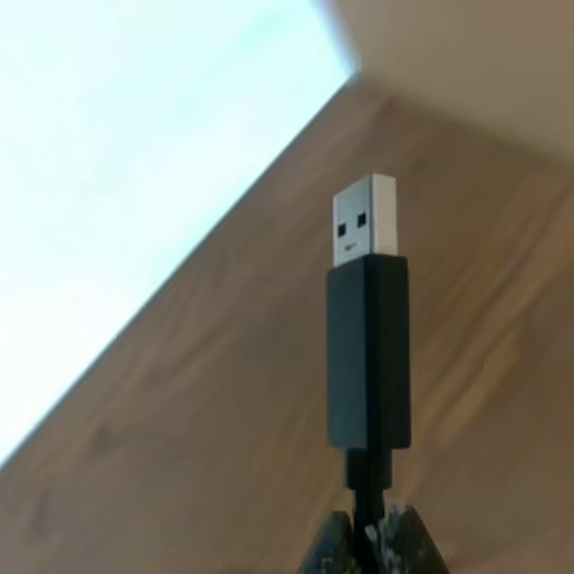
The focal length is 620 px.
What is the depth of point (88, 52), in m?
0.497
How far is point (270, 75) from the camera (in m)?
0.631
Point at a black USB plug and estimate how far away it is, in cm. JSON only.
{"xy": [368, 276], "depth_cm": 9.2}
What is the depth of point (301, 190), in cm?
64.7
